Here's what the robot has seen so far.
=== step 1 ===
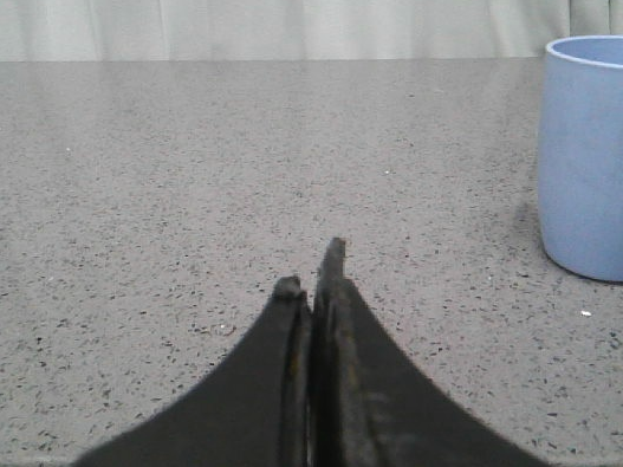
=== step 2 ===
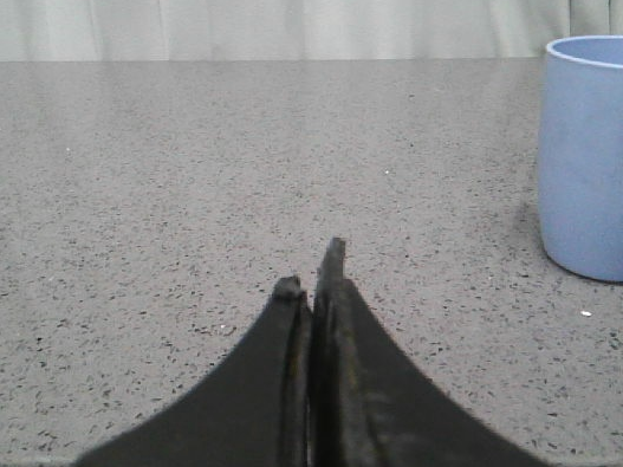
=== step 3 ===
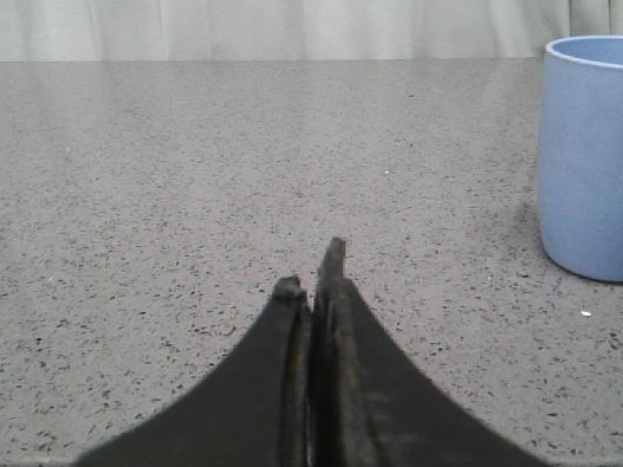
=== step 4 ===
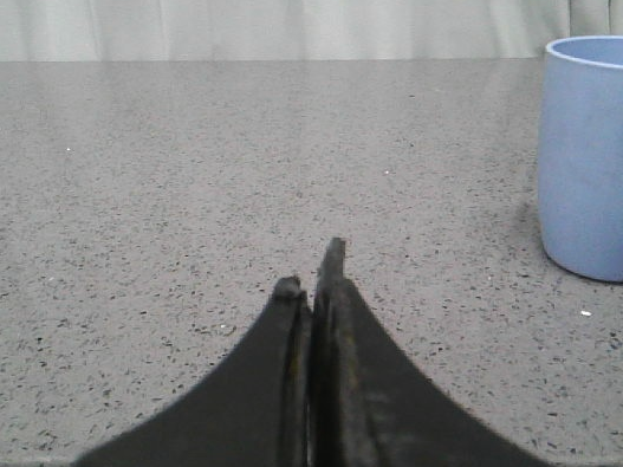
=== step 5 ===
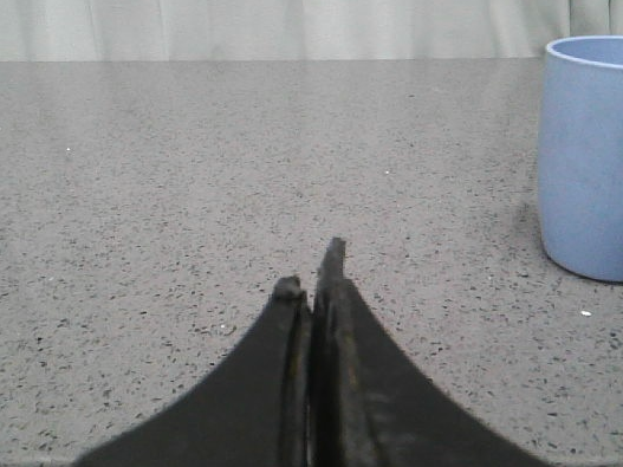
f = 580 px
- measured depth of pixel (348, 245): 31.7 cm.
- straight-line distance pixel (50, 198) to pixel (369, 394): 35.5 cm.
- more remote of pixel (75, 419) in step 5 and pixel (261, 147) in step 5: Pixel (261, 147) in step 5.
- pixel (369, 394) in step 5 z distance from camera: 7.6 cm.
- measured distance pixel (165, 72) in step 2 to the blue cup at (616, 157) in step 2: 57.8 cm.
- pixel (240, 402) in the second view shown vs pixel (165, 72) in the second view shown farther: Pixel (165, 72) in the second view shown.
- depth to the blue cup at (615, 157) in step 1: 24.3 cm.
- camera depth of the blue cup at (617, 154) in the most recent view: 24.2 cm.
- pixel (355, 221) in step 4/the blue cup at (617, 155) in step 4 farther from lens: Pixel (355, 221) in step 4.
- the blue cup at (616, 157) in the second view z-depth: 24.3 cm.
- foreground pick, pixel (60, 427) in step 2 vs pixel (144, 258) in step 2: Pixel (60, 427) in step 2.
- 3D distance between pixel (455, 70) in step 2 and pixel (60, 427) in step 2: 60.3 cm.
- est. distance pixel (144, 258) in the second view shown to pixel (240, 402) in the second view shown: 25.1 cm.
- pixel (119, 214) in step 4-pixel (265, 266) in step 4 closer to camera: Pixel (265, 266) in step 4.
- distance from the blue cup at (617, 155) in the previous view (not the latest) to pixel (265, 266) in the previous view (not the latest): 17.1 cm.
